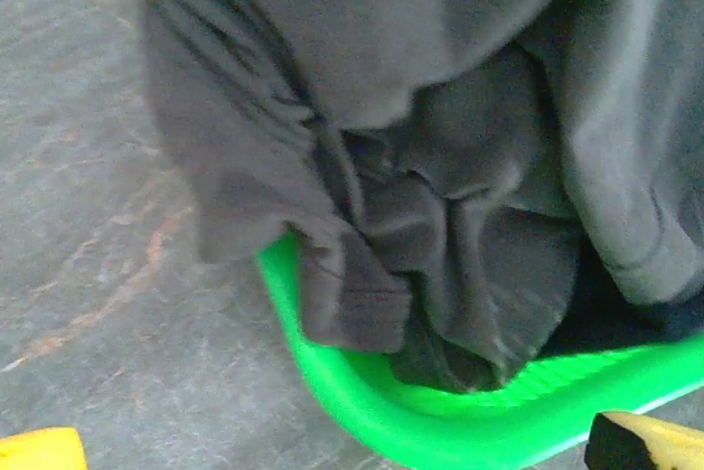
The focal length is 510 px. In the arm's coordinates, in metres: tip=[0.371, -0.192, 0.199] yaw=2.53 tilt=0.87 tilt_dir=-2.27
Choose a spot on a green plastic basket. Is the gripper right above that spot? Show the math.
Green plastic basket: at (427, 430)
Going straight down, the gripper lands at: (300, 462)
Offset right in the picture ≈ 0.040 m
Offset up in the picture ≈ 0.009 m
Picture right, in the arm's axes = (cos(yaw), sin(yaw)) = (cos(2.53), sin(2.53)) = (-0.819, 0.574)
Picture up, in the arm's axes = (-sin(yaw), cos(yaw)) = (-0.574, -0.819)
Move = offset right × picture right + offset up × picture up = 0.040 × (-0.819, 0.574) + 0.009 × (-0.574, -0.819) = (-0.038, 0.016) m
Target = tip + move = (0.371, -0.192) + (-0.038, 0.016) = (0.333, -0.176) m
Distance to move = √((-0.038)² + 0.016²) = 0.041 m
Lined up (within 0.02 m)? 0.041 ≥ 0.02, so no
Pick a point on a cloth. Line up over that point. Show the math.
Cloth: at (571, 69)
Going straight down, the gripper lands at: (300, 462)
Offset right in the picture ≈ 0.067 m
Offset up in the picture ≈ 0.097 m
Picture right, in the arm's axes = (cos(yaw), sin(yaw)) = (cos(2.53), sin(2.53)) = (-0.819, 0.574)
Picture up, in the arm's axes = (-sin(yaw), cos(yaw)) = (-0.574, -0.819)
Move = offset right × picture right + offset up × picture up = 0.067 × (-0.819, 0.574) + 0.097 × (-0.574, -0.819) = (-0.111, -0.041) m
Target = tip + move = (0.371, -0.192) + (-0.111, -0.041) = (0.260, -0.233) m
Distance to move = √((-0.111)² + (-0.041)²) = 0.118 m
Lined up to begin with (within 0.02 m)? 0.118 ≥ 0.02, so no
